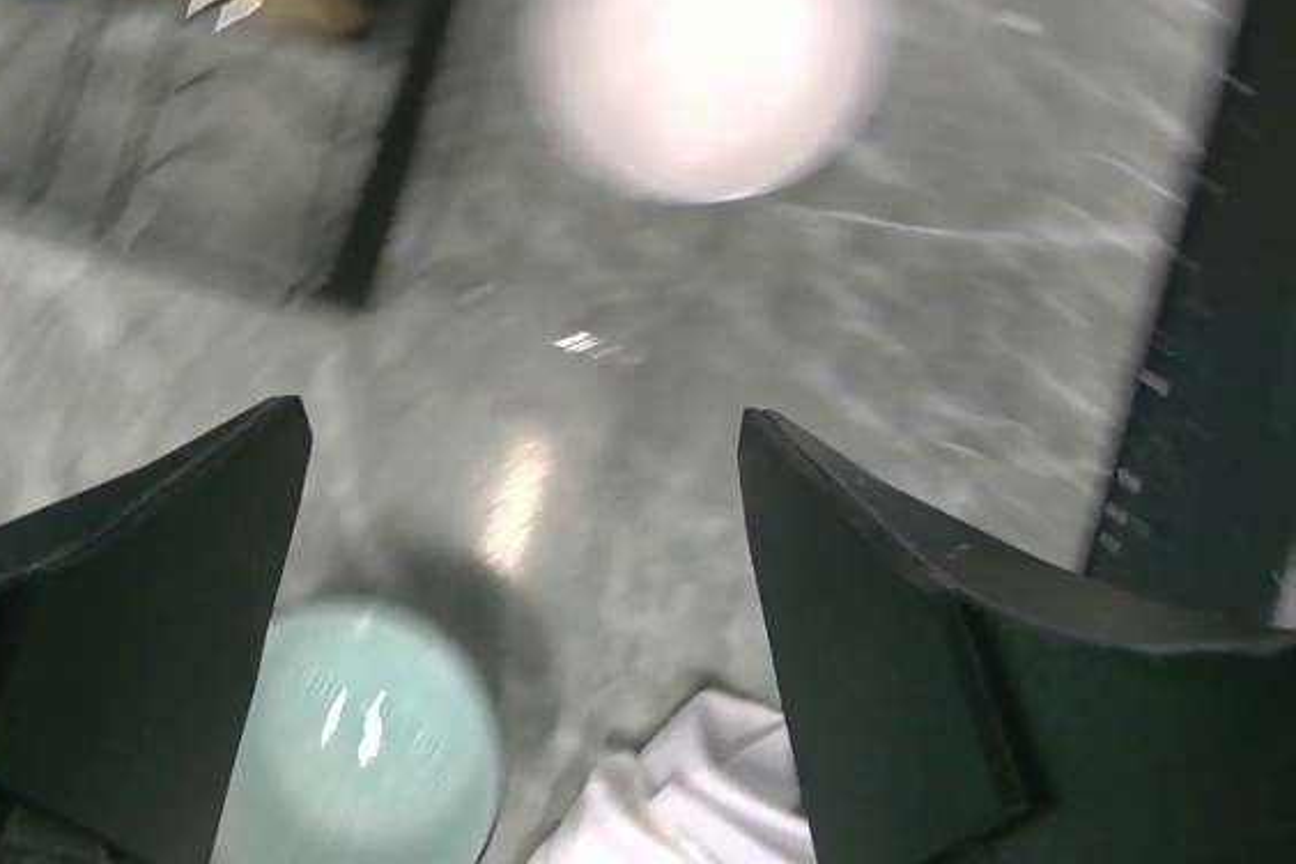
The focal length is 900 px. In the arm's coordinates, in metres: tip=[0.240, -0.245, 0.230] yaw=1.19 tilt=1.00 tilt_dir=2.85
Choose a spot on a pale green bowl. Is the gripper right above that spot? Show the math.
Pale green bowl: pixel (368, 761)
Going straight down, the gripper lands at: (623, 425)
Gap right in the picture ≈ -0.097 m
Gap up in the picture ≈ -0.130 m
Picture right, in the arm's axes = (cos(yaw), sin(yaw)) = (cos(1.19), sin(1.19)) = (0.372, 0.928)
Picture up, in the arm's axes = (-sin(yaw), cos(yaw)) = (-0.928, 0.372)
Move = gap right × picture right + gap up × picture up = -0.097 × (0.372, 0.928) + (-0.130) × (-0.928, 0.372) = (0.085, -0.138) m
Target = tip + move = (0.240, -0.245) + (0.085, -0.138) = (0.325, -0.383) m
Length of the move = √(0.085² + (-0.138)²) = 0.162 m
Lined up (within 0.02 m)? 0.162 ≥ 0.02, so no
